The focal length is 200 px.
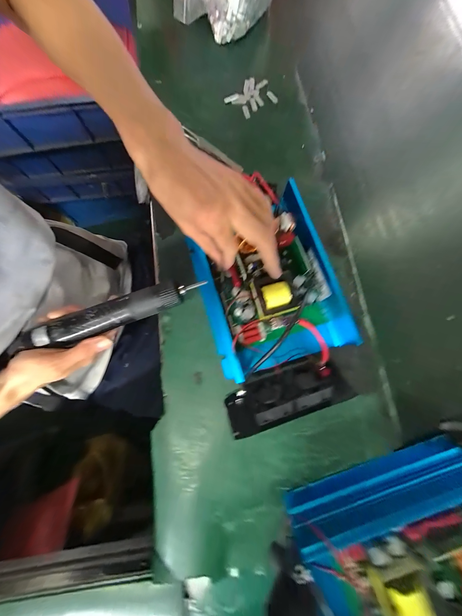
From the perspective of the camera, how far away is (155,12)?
396 millimetres

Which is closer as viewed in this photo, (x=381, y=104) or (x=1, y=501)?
(x=1, y=501)

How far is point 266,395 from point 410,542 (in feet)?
0.61

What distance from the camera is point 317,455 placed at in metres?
0.24

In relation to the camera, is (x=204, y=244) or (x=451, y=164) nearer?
(x=204, y=244)

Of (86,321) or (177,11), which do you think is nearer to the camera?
(86,321)

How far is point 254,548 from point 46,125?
98.3 centimetres

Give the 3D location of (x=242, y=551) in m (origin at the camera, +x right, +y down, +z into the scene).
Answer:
(0.013, 0.270, 0.225)

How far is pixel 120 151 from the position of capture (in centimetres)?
68.3

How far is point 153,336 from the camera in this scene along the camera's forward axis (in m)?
0.45

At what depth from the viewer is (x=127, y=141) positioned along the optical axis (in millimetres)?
181

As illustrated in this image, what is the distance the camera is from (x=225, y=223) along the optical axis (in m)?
0.18

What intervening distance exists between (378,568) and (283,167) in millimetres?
529

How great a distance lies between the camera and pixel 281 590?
0.17m

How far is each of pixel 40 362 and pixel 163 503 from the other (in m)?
0.21

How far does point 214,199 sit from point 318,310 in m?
0.18

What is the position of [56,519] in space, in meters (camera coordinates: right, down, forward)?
(-0.541, 0.655, 0.627)

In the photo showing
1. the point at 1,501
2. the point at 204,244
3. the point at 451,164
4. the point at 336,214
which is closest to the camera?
the point at 204,244

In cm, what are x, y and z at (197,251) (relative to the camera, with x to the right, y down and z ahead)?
(-4.9, -8.1, 29.3)

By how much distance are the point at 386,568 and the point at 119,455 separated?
944 mm

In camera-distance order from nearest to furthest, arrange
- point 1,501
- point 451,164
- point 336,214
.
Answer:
1. point 336,214
2. point 1,501
3. point 451,164

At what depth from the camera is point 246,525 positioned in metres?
0.23

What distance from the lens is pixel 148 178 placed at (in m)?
0.19
